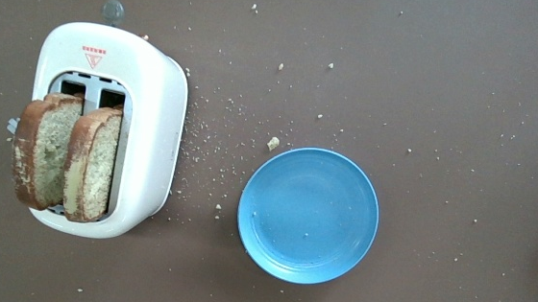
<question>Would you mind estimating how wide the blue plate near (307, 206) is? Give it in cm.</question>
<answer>Around 19.5cm, I'd say.</answer>
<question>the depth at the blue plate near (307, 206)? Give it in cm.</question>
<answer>Maybe 53.8cm.</answer>
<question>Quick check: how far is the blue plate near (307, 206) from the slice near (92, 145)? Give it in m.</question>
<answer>Approximately 0.320m.</answer>
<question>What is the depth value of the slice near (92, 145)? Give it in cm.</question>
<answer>32.0cm from the camera.</answer>
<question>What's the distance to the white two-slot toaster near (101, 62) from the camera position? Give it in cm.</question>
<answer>Close to 36.3cm.</answer>
